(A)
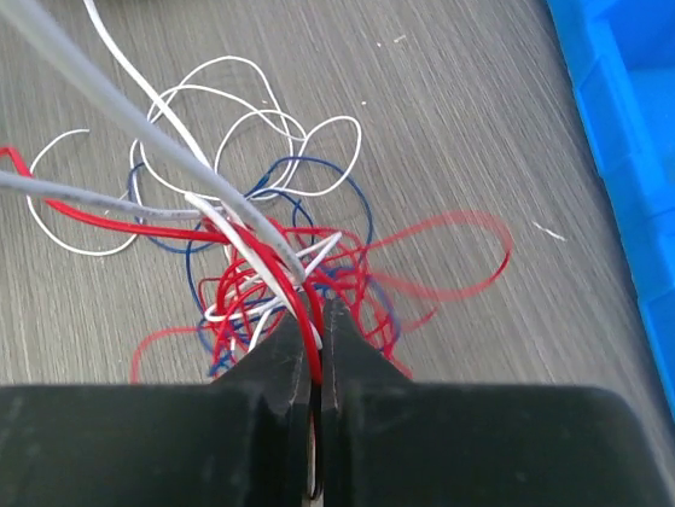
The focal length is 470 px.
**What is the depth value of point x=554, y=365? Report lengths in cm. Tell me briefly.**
Somewhere near 29.3 cm.

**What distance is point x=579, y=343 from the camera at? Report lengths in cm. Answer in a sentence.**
It's roughly 29.7 cm from the lens.

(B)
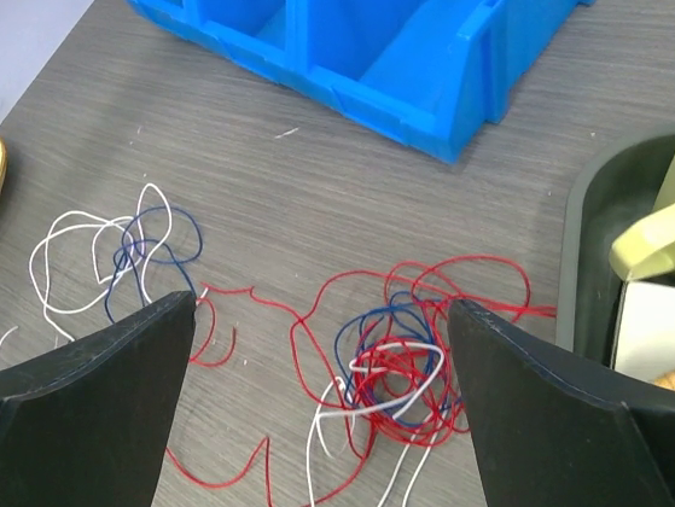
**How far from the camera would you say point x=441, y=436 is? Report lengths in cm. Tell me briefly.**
About 30.1 cm from the camera.

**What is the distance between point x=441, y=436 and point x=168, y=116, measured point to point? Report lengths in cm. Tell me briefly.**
Looks like 41.9 cm.

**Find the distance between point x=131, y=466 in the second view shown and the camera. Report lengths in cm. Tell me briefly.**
Roughly 10.4 cm from the viewpoint.

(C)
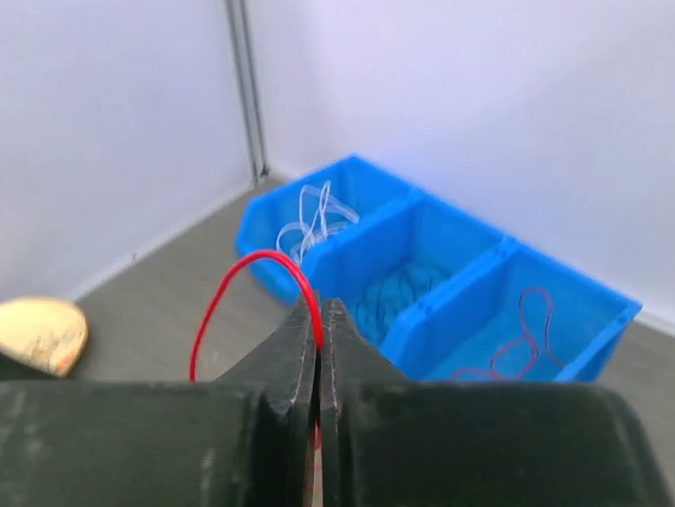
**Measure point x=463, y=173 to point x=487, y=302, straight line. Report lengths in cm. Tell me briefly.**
roughly 21.9 cm

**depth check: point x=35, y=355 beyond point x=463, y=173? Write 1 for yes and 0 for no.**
0

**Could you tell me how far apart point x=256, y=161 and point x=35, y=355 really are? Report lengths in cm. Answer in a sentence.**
It comes to 53.7 cm.

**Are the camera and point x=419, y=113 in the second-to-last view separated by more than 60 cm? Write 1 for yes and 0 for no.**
0

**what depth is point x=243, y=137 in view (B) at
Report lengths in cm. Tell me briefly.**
46.0 cm from the camera.

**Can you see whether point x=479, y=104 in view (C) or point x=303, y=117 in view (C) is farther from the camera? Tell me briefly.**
Looks like point x=303, y=117 in view (C).

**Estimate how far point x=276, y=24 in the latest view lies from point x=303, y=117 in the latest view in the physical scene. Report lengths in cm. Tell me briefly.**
Roughly 15.9 cm.

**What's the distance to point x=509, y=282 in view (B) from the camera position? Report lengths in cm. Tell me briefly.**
About 32.7 cm.

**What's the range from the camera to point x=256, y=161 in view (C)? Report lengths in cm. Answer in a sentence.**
The camera is 96.4 cm from point x=256, y=161 in view (C).

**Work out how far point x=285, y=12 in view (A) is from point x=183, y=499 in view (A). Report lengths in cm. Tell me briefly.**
Best guess: 40.2 cm.

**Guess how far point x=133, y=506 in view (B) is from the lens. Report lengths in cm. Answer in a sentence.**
It's about 10.5 cm away.

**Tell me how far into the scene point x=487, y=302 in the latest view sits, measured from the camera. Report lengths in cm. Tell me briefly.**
58.7 cm, roughly.

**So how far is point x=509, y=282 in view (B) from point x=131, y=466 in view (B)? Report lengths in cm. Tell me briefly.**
Approximately 27.8 cm.

